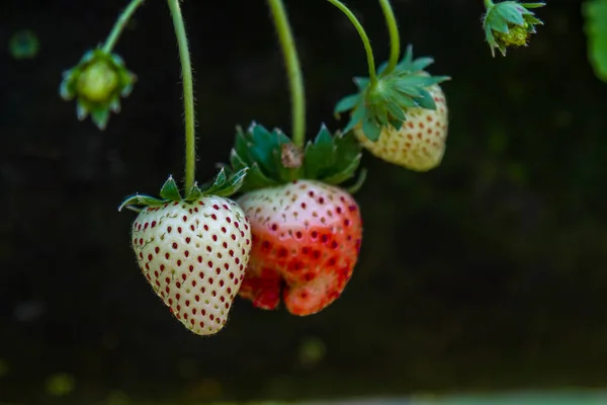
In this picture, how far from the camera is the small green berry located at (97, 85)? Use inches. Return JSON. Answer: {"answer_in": 11.4}
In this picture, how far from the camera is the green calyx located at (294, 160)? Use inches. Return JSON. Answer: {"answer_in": 12.8}
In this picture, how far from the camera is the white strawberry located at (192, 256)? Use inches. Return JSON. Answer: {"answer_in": 11.8}
